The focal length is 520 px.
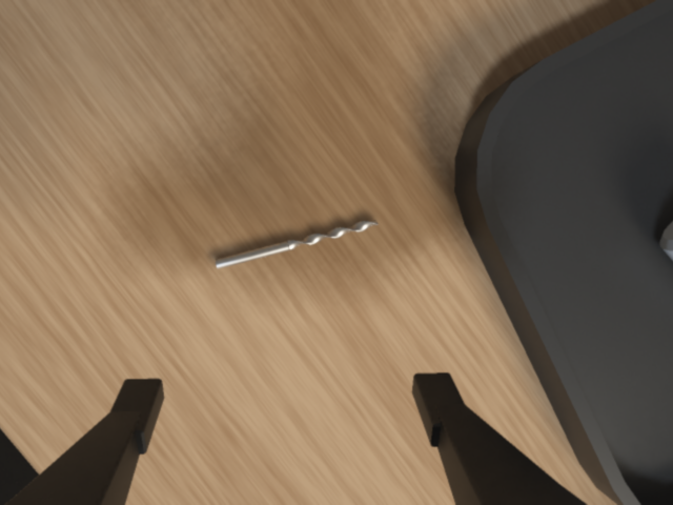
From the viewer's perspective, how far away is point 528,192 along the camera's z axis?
0.630 ft

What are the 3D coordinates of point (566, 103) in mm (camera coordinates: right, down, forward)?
(82, -53, 192)

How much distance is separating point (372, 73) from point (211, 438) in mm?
142

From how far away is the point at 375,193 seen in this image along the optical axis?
0.613ft

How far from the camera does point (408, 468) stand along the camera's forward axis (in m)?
0.196

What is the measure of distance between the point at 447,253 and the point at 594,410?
3.25 inches

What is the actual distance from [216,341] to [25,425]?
72 mm

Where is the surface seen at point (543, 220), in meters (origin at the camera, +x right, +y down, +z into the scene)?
(0.075, -0.012, 0.194)

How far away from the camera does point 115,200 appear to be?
0.569 ft

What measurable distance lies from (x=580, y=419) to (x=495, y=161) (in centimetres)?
9.4

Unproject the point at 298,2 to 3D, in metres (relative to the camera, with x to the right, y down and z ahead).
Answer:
(-0.013, -0.086, 0.178)

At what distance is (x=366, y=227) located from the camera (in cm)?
18.5

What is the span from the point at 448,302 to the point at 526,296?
28 millimetres

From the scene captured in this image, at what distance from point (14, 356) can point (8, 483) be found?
1.849 feet

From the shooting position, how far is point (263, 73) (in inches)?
7.01

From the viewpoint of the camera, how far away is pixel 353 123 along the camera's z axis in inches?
7.24

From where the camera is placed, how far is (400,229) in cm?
18.9

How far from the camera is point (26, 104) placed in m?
0.167
